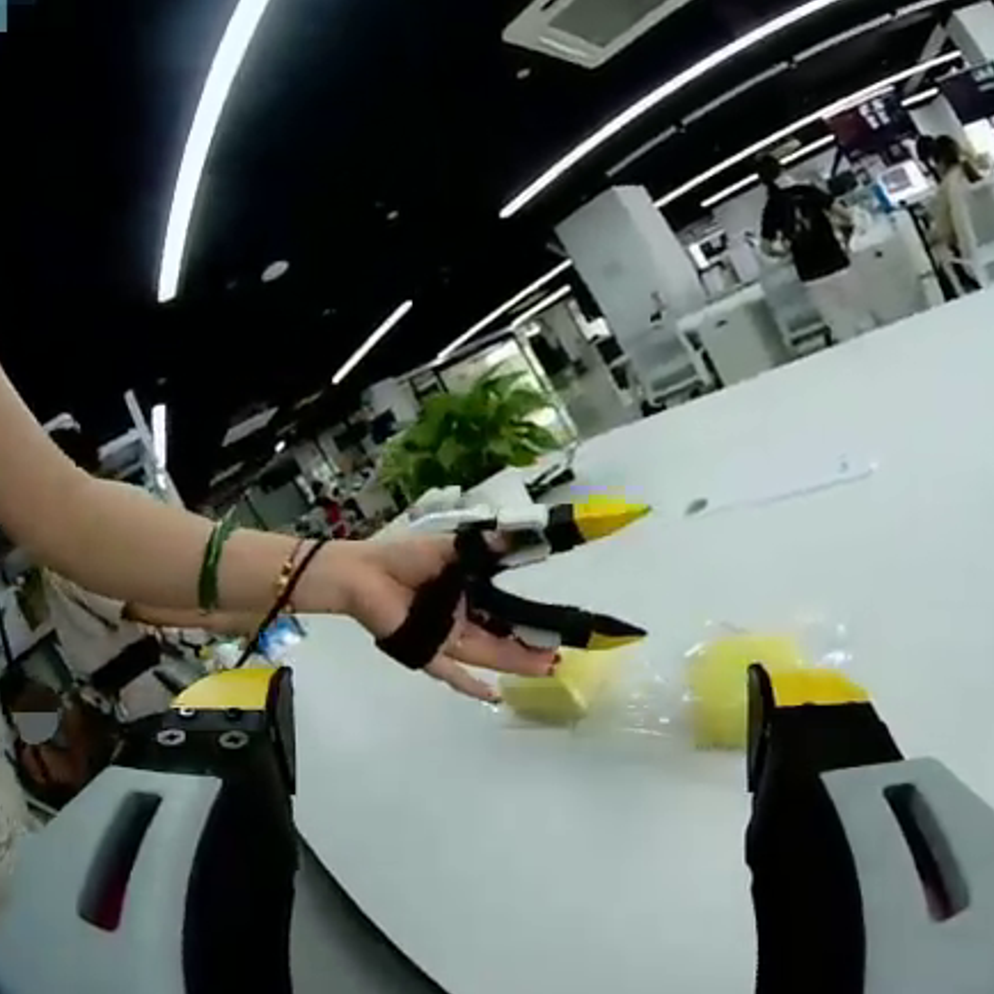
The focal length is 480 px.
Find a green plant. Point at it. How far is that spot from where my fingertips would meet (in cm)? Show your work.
Where the fingertips would meet: pixel (558, 656), depth ≈ 12.8 cm
Green plant: pixel (472, 434), depth ≈ 92.3 cm
Ahead = object depth - fingertip depth = 92.3 - 12.8 = 79.5 cm
Right of the fingertips ≈ -9.8 cm
Down from the fingertips ≈ -10.4 cm
Straight-line distance = √(ahead² + right² + down²) = √(79.5² + (-9.8)² + (-10.4)²) = 80.8 cm
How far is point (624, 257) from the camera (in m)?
5.423
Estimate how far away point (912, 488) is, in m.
0.356
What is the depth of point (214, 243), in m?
2.486
